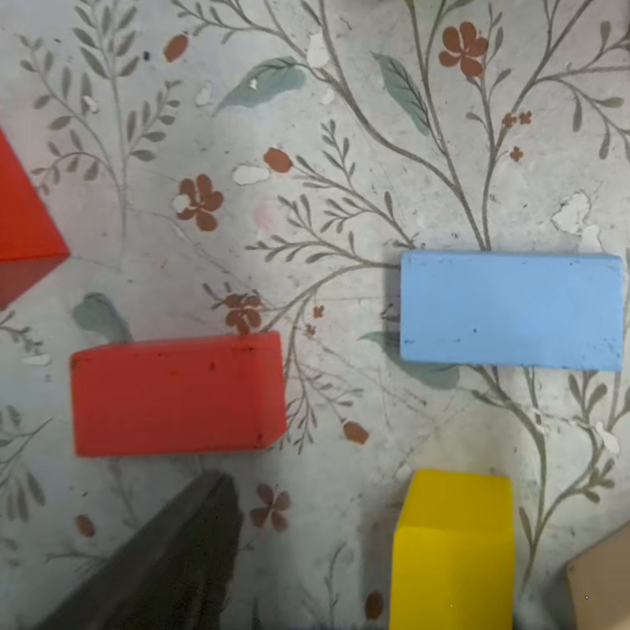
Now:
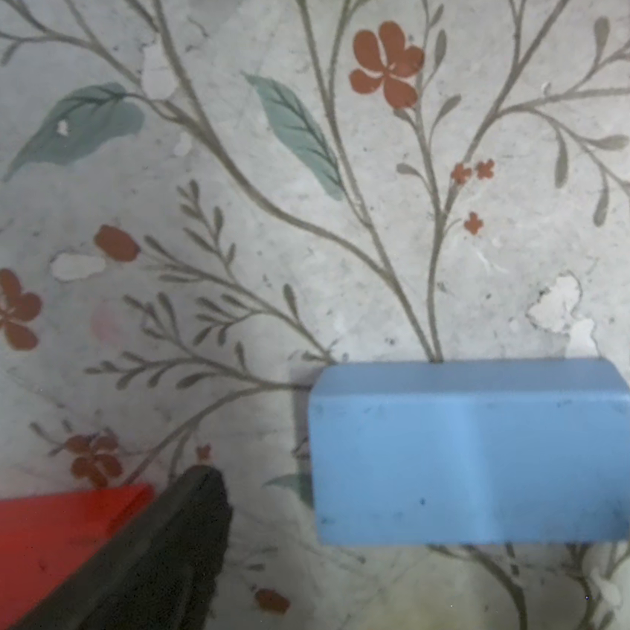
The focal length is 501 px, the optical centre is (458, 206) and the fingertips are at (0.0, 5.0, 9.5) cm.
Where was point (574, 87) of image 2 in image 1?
[586, 65]
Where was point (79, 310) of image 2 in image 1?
[247, 204]
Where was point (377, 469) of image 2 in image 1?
[445, 305]
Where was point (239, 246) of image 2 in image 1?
[358, 164]
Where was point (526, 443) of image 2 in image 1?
[548, 293]
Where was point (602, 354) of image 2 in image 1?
[605, 250]
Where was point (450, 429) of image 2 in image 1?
[495, 279]
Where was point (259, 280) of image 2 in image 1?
[369, 188]
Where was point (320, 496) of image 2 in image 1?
[405, 326]
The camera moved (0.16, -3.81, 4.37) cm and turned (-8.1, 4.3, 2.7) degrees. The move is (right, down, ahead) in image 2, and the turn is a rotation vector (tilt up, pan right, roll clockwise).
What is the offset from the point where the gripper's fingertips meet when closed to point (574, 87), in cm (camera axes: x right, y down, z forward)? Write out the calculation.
Same point in image 1: (586, 65)
Lens distortion: small
With the camera's turn undone = (586, 65) rotated by (8.1, -4.3, -2.7) degrees = (544, -17)
Parallax in y = -17 − 87 = -104 px
Pixels from centre = -17 − 206 = -223 px
Depth = (focal length × move down − pixels from centre × move ahead) / parallax = (501 × (-3.81) − (-223) × 4.37) / (-104) = (-1908.81 − (-974.51)) / (-104) = -934.3 / (-104) = 9.0 cm
Right of the camera = (x − centre x) × depth / focal length = (574 − 458) × 9.0 / 501 = 2.1 cm
Down from the camera = (y − centre y) × depth / focal length = (87 − 206) × 9.0 / 501 = -2.1 cm
From the fingertips = (right, down, depth) − fingertips = (2.1, -2.1, 9.0) − (0.0, 5.0, 9.5) = (2.1, -7.1, -0.5) cm
If I closed now, would that point be between the fingertips? no
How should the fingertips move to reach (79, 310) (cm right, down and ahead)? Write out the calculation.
Same point in image 1: (247, 204)
Lens distortion: small
With the camera's turn undone = (247, 204) rotated by (8.1, -4.3, -2.7) degrees = (197, 143)
Parallax in y = 143 − 310 = -167 px
Pixels from centre = 143 − 206 = -63 px
Depth = (focal length × move down − pixels from centre × move ahead) / parallax = (501 × (-3.81) − (-63) × 4.37) / (-167) = (-1908.81 − (-275.31)) / (-167) = -1633.5 / (-167) = 9.8 cm
Right of the camera = (x − centre x) × depth / focal length = (79 − 458) × 9.8 / 501 = -7.4 cm
Down from the camera = (y − centre y) × depth / focal length = (310 − 206) × 9.8 / 501 = 2.0 cm
From the fingertips = (right, down, depth) − fingertips = (-7.4, 2.0, 9.8) − (0.0, 5.0, 9.5) = (-7.4, -3.0, 0.3) cm
If I closed now, would that point be between the fingertips? no
